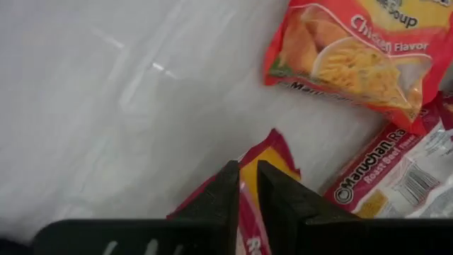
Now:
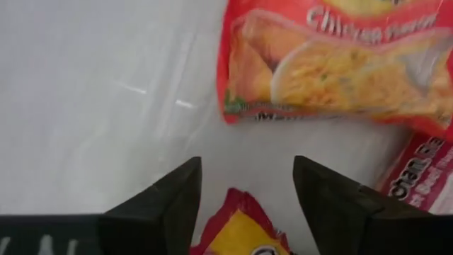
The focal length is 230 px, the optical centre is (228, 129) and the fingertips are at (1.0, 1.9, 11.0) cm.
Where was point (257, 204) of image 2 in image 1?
[283, 145]
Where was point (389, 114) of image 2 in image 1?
[381, 103]
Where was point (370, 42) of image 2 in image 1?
[384, 50]
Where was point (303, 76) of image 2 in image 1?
[337, 61]
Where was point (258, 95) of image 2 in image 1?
[303, 67]
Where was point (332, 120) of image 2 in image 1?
[339, 101]
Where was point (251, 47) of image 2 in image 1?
[307, 31]
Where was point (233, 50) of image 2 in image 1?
[289, 28]
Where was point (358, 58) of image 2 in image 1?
[376, 58]
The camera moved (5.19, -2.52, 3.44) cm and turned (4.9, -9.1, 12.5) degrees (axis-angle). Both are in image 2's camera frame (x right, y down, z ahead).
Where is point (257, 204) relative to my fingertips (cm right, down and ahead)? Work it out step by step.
In image 1: (283, 145)
Lens distortion: small
With the camera's turn undone = (283, 145) rotated by (-4.9, 9.1, -12.5) degrees = (328, 149)
Shift in x = 328 − 257 = 71 px
Pixels from centre = 328 − 228 = 100 px
Depth = (focal length × move right − pixels from centre × move ahead) / shift = (230 × 5.19 − 100 × 3.44) / 71 = (1193.7 − 344) / 71 = 849.7 / 71 = 12.0 cm
Right of the camera = (x − centre x) × depth / focal length = (257 − 228) × 12.0 / 230 = 1.5 cm
Down from the camera = (y − centre y) × depth / focal length = (204 − 129) × 12.0 / 230 = 3.9 cm
From the fingertips = (right, down, depth) − fingertips = (1.5, 3.9, 12.0) − (1.0, 1.9, 11.0) = (0.5, 2.0, 1.0) cm
If I closed now, would that point be between the fingertips? no
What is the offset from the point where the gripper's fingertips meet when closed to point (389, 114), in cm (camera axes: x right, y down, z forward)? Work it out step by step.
In image 1: (381, 103)
Lens distortion: small
With the camera's turn undone = (381, 103) rotated by (-4.9, 9.1, -12.5) degrees = (429, 80)
Shift in x = 429 − 389 = 40 px
Pixels from centre = 429 − 228 = 201 px
Depth = (focal length × move right − pixels from centre × move ahead) / shift = (230 × 5.19 − 201 × 3.44) / 40 = (1193.7 − 691.44) / 40 = 502.26 / 40 = 12.6 cm
Right of the camera ≈ 9.0 cm
Down from the camera ≈ -0.9 cm
From the fingertips = (right, down, depth) − fingertips = (9.0, -0.9, 12.6) − (1.0, 1.9, 11.0) = (8.0, -2.8, 1.6) cm
If I closed now, would that point be between the fingertips? no
